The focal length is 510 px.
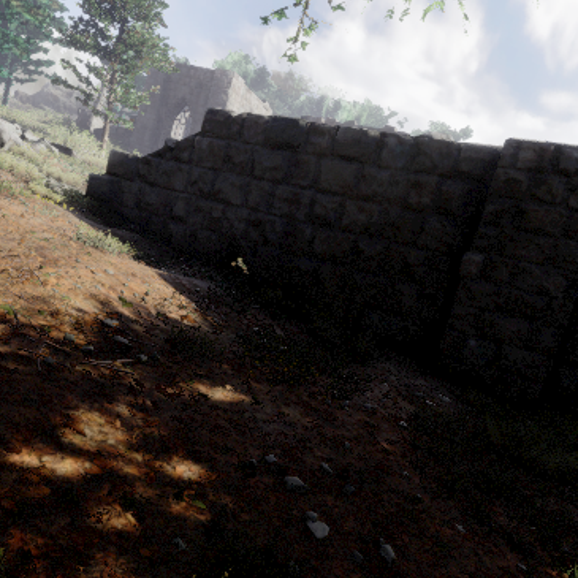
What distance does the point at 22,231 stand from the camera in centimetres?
500

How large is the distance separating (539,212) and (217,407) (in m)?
4.60

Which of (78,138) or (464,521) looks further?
(78,138)

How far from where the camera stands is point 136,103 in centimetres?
2315

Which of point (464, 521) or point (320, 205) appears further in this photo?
point (320, 205)

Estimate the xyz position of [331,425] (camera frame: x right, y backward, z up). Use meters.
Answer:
(0.32, -3.70, -1.03)

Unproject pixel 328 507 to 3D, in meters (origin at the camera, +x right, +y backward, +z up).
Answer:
(0.21, -2.58, -1.18)

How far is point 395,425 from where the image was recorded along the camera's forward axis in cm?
407

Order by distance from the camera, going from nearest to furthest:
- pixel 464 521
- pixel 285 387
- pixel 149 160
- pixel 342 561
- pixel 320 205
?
pixel 342 561 < pixel 464 521 < pixel 285 387 < pixel 320 205 < pixel 149 160

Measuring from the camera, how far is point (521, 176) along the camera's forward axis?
6.12 meters

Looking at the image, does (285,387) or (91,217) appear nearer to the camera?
(285,387)

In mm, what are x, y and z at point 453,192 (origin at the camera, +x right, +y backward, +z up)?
(2154, -6809, 1219)

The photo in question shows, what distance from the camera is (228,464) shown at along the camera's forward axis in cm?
266

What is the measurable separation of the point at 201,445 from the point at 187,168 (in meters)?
6.71

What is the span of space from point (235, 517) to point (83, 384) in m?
1.18

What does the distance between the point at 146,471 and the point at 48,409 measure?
57 cm

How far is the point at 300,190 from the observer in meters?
7.81

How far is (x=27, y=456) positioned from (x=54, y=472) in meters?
0.13

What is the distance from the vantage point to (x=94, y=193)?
31.5ft

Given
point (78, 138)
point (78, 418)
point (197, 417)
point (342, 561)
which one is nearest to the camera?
point (342, 561)

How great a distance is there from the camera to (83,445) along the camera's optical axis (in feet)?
7.39

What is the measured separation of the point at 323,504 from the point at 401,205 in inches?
206

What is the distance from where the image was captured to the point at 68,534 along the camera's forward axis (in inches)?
68.1
